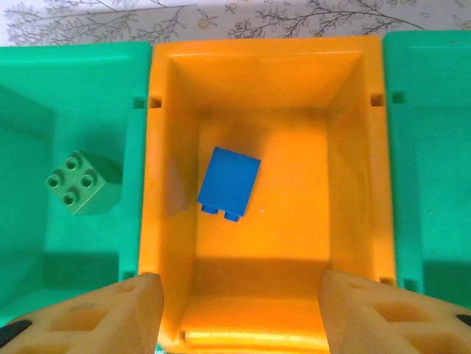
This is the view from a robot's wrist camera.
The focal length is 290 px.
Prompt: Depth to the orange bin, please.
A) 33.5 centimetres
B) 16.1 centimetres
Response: B

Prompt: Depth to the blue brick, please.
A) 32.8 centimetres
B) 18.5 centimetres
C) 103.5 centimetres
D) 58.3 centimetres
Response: B

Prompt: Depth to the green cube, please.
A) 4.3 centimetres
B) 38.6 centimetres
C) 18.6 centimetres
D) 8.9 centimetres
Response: C

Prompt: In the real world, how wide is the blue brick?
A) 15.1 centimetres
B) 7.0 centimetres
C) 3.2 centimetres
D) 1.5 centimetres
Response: C

